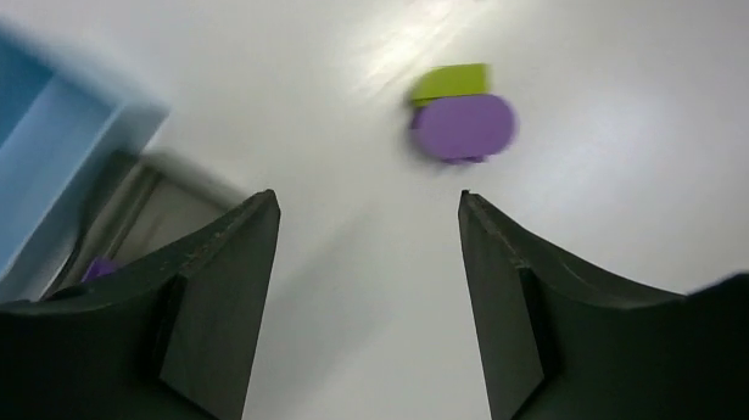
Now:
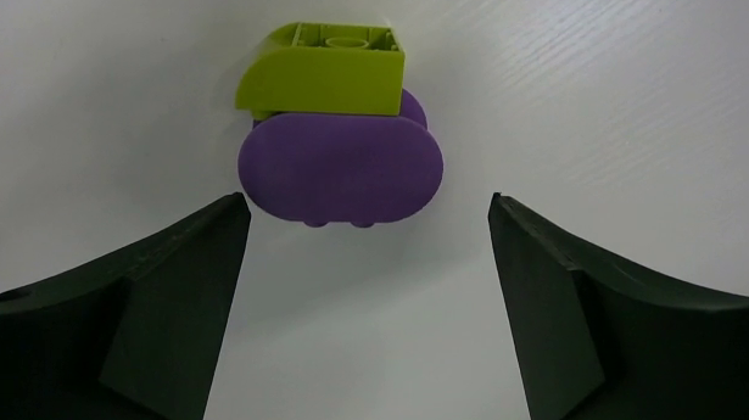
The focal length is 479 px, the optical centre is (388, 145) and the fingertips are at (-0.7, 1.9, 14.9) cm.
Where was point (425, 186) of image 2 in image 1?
[505, 132]
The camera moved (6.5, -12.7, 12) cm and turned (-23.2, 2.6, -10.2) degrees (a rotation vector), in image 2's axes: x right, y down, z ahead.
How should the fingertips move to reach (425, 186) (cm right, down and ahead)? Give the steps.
Match in image 1: (505, 132)
Lens distortion: small
Corrected for the turn = (505, 132) rotated by (23.2, -2.6, 10.2) degrees = (510, -51)
Parallax in y = -51 − 186 = -237 px
Pixels from centre = -51 − 145 = -196 px
Depth = (focal length × move down − pixels from centre × move ahead) ÷ parallax = (479 × (-12.7) − (-196) × 12) ÷ (-237) = (-6083.3 − (-2352)) ÷ (-237) = -3731.3 ÷ (-237) = 15.7 cm
Right of the camera = (x − centre x) × depth ÷ focal length = (425 − 388) × 15.7 ÷ 479 = 1.2 cm
Down from the camera = (y − centre y) × depth ÷ focal length = (186 − 145) × 15.7 ÷ 479 = 1.3 cm
Offset = (right, down, depth) − fingertips = (1.2, 1.3, 15.7) − (-0.7, 1.9, 14.9) = (1.9, -0.6, 0.8) cm
Between the fingers? maybe
